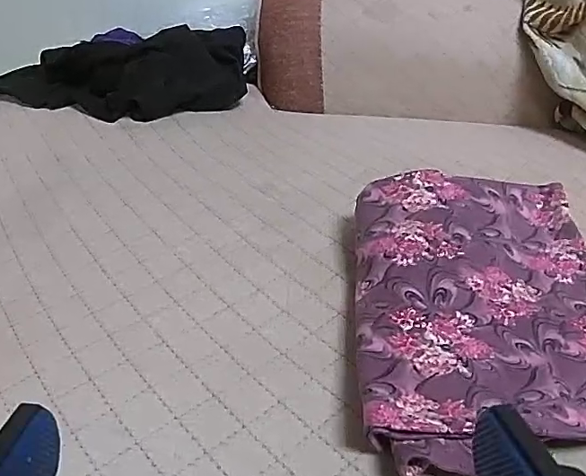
Prompt: Which is closer to where the photo was taken from, the surface at (x=22, y=245) or the surface at (x=161, y=389)?
Response: surface at (x=161, y=389)

Prompt: Which object, the surface at (x=31, y=27) or the surface at (x=396, y=290), has more distance to the camera?
Response: surface at (x=31, y=27)

Prompt: Less than 11 inches from the camera: is that where the surface at (x=269, y=378) is? Write 1 for yes and 0 for no.
Response: 0

